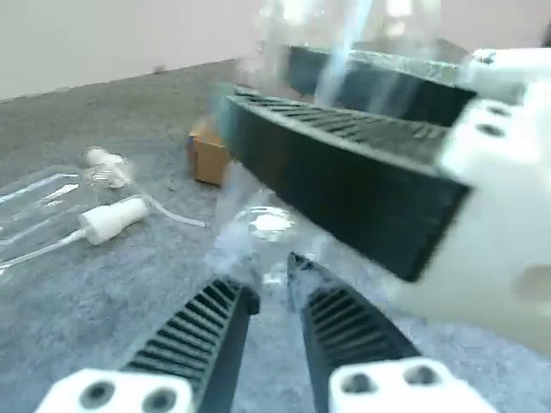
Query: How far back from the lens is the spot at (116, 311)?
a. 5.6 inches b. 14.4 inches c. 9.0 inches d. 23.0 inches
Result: c
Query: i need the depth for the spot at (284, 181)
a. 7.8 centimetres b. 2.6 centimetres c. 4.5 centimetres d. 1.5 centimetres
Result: a
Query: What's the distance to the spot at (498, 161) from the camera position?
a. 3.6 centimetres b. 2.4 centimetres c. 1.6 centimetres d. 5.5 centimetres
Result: d
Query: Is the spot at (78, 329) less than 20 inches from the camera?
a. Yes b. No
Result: a
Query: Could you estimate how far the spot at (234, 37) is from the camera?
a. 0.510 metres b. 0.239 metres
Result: a
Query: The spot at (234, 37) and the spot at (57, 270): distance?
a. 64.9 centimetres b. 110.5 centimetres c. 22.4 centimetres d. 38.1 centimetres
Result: d
